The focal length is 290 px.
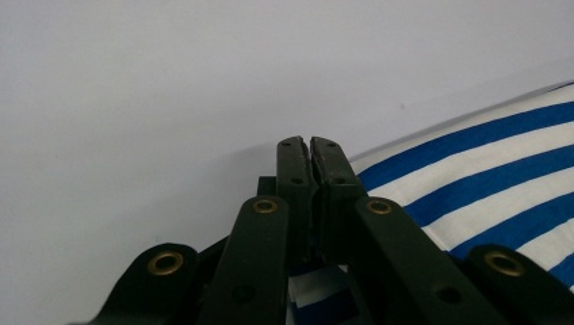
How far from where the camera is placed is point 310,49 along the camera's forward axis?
0.485 feet

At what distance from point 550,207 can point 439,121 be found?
56 mm

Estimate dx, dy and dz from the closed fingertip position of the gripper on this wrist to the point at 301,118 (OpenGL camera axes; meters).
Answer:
(-0.004, 0.022, -0.019)

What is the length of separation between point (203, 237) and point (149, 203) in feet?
0.077

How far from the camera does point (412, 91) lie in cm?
14.6

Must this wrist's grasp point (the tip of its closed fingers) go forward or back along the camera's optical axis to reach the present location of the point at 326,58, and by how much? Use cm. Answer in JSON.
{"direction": "forward", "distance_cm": 3.5}

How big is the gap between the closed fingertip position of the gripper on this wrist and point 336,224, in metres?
0.035

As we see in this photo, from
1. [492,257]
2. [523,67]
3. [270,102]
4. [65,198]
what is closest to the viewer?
[492,257]

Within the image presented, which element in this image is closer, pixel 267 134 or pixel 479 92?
pixel 267 134

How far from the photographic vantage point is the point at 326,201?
0.263 feet

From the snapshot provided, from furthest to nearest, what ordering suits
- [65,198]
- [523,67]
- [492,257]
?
[523,67], [65,198], [492,257]

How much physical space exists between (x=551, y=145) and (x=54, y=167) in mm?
213

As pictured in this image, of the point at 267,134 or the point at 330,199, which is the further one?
the point at 267,134

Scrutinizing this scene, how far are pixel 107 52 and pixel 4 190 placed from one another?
6.8 centimetres

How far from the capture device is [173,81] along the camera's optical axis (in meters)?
0.129

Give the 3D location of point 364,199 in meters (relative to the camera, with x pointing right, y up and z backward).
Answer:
(0.020, -0.010, -0.077)

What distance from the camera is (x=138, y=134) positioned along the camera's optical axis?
0.117 metres

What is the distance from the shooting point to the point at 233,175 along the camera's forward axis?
11.6 cm

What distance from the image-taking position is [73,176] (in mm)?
107

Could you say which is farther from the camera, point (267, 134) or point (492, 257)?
point (267, 134)

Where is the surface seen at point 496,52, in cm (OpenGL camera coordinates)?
(11.8, 6.2, -16.4)

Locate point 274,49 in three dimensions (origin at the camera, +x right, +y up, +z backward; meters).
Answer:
(-0.006, 0.056, -0.144)

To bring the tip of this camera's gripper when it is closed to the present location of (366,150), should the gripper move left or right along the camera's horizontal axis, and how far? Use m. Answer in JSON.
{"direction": "right", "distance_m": 0.024}

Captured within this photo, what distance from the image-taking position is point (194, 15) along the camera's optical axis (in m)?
0.145

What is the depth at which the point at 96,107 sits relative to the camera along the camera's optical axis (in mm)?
119

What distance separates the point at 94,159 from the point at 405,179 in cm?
11.7

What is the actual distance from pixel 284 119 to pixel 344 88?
3.5cm
